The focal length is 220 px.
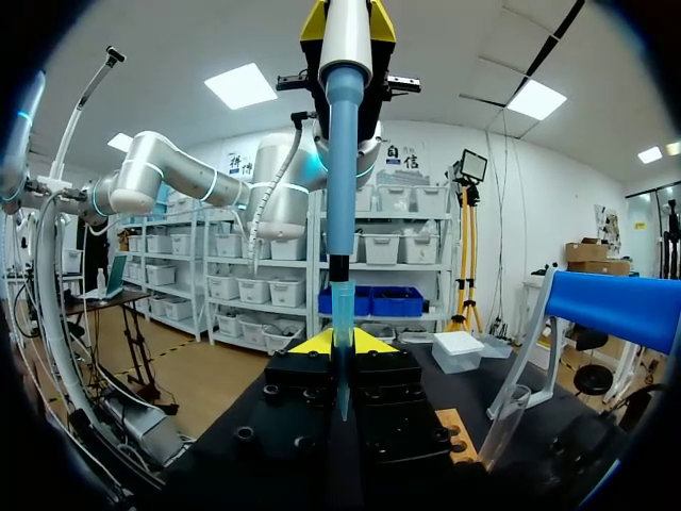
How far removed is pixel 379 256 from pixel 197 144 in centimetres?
315.8

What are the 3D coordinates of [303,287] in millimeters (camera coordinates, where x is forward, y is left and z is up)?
(2034, 383, -359)

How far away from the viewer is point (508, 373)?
1.228 ft

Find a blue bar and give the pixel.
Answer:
(612,307)

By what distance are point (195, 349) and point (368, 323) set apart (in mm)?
1834

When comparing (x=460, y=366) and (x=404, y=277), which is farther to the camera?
(x=404, y=277)

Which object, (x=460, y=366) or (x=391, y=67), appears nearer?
(x=460, y=366)

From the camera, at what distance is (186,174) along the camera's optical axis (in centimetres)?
43.4

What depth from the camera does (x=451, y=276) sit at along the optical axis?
1683 mm

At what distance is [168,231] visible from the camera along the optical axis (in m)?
2.658

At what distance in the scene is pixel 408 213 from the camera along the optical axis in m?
1.746

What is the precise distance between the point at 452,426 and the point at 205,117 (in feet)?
10.532

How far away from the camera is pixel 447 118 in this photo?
7.032 ft

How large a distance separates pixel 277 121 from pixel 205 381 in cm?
287.5

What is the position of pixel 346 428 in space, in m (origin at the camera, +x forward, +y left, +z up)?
(0.285, -0.002, -0.298)

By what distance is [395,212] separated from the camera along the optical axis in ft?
5.791

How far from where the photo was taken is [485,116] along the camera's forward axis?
1.902 m

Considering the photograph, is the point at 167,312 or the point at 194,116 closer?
the point at 194,116
